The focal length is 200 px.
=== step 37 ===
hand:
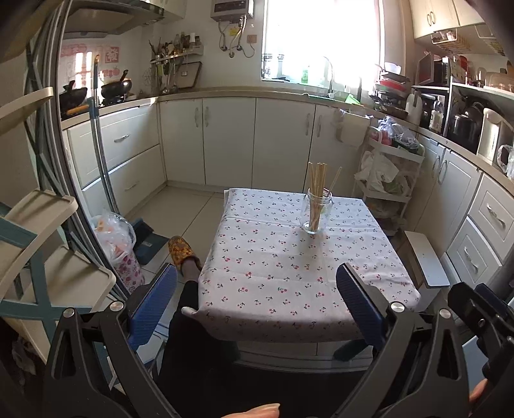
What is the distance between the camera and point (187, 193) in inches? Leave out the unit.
60.2
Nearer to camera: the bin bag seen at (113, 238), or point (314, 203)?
point (314, 203)
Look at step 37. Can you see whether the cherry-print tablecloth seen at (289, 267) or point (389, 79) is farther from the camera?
point (389, 79)
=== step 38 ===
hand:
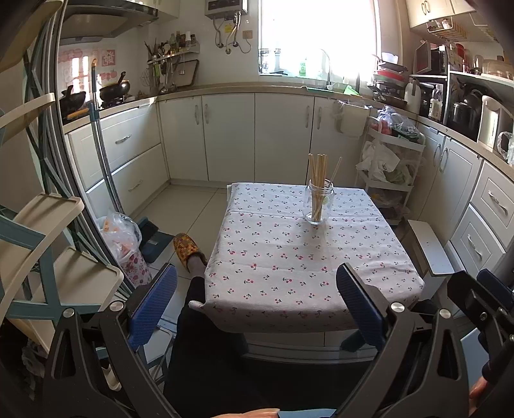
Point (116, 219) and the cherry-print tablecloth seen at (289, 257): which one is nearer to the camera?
cherry-print tablecloth seen at (289, 257)
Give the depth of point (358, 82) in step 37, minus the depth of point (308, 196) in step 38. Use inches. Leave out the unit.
26.8
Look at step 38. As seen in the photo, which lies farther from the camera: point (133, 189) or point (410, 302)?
point (133, 189)
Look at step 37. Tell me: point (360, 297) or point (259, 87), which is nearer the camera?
point (360, 297)
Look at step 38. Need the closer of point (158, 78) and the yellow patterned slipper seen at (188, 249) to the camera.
yellow patterned slipper seen at (188, 249)
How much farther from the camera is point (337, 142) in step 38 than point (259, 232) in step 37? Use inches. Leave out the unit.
24.0
